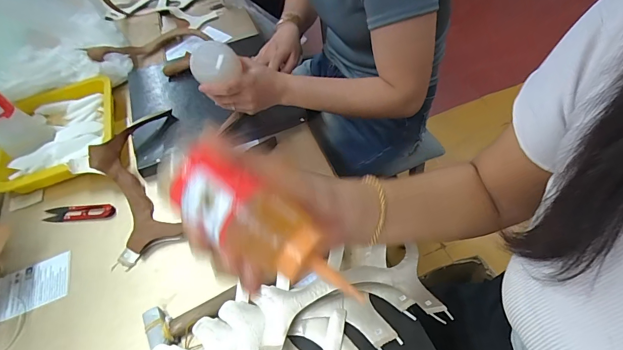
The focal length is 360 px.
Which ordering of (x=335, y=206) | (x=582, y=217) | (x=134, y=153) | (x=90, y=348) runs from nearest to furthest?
(x=582, y=217) < (x=335, y=206) < (x=90, y=348) < (x=134, y=153)

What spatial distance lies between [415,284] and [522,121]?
0.230 meters

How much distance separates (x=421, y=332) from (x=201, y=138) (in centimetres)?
47.2

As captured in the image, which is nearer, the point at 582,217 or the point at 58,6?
the point at 582,217

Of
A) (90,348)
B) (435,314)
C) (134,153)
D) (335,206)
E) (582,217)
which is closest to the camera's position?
(582,217)

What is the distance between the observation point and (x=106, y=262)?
529 mm

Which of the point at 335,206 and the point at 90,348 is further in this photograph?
the point at 90,348

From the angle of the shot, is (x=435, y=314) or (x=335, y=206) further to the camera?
(x=435, y=314)

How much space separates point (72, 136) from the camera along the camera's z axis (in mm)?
650

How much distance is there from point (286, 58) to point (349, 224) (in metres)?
0.482

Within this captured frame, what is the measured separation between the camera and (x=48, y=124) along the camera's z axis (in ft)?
2.346

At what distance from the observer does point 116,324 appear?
47.7 cm

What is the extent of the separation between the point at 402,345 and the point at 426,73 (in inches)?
16.03

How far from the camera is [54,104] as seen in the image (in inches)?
29.60

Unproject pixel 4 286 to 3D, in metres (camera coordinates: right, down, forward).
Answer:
(-0.426, 0.157, 0.525)

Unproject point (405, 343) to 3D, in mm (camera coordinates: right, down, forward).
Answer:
(103, 183, 378)

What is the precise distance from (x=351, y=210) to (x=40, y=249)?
1.747ft

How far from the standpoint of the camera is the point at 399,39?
1.747 ft

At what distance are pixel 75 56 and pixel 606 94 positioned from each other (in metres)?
0.916

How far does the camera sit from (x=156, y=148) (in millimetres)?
633

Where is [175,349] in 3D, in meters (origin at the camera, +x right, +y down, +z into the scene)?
(-0.152, 0.198, 0.411)

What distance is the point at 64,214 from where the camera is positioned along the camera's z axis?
595 mm

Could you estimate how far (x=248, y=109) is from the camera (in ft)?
1.850
